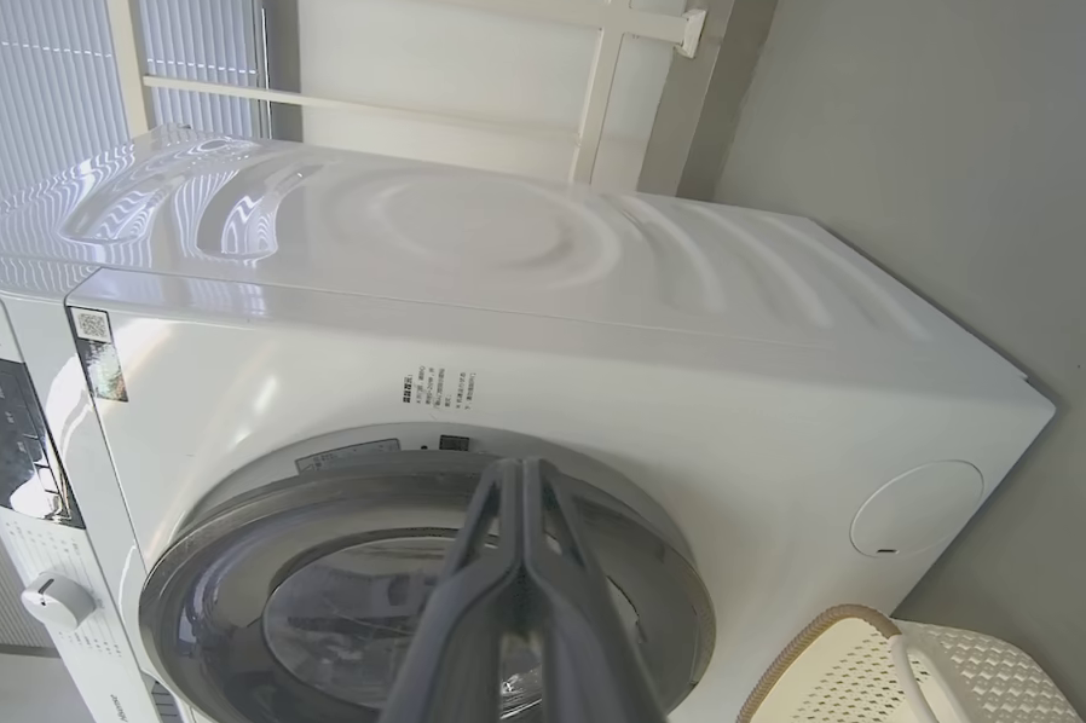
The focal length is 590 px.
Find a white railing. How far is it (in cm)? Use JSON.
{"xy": [607, 15], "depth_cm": 88.3}
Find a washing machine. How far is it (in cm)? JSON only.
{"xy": [247, 331], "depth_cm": 33.4}
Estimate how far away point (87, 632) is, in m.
0.498
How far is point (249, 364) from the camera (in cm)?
34.6
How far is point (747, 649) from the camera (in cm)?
52.8
